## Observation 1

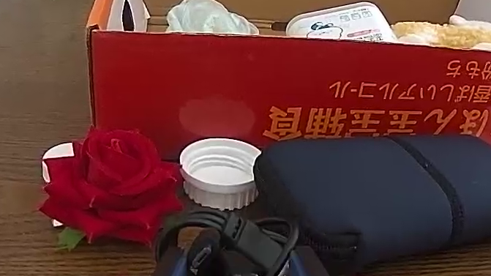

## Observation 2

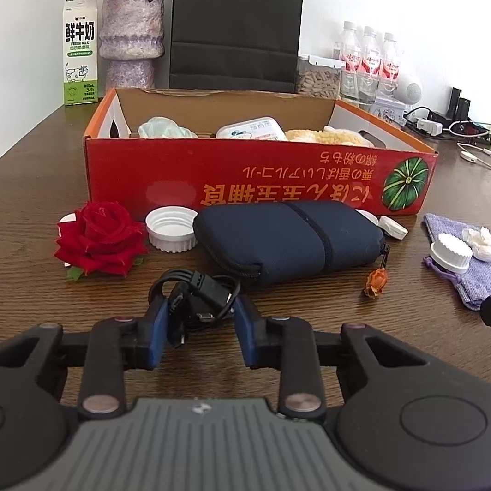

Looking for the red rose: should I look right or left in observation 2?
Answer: left
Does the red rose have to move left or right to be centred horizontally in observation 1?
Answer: right
